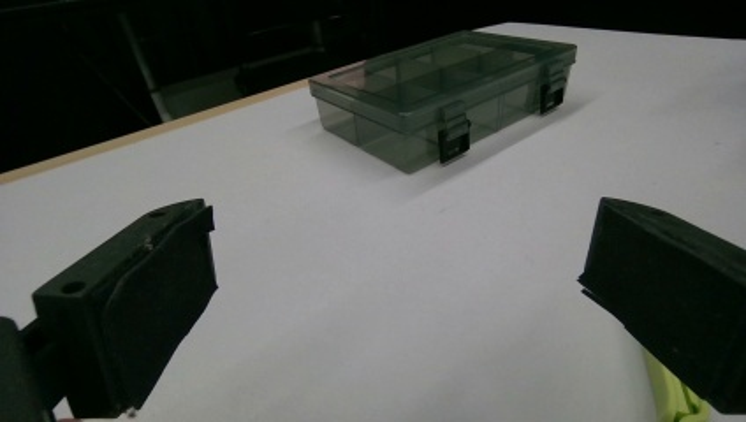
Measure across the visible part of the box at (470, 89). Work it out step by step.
Actual size ≈ 22.1 cm
Opposite edges: (332, 134), (574, 57)
Size in the image = √((574 - 332)² + (134 - 57)²) = 254 px
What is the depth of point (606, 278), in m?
0.09
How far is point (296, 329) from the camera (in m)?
0.18
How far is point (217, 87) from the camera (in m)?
1.65
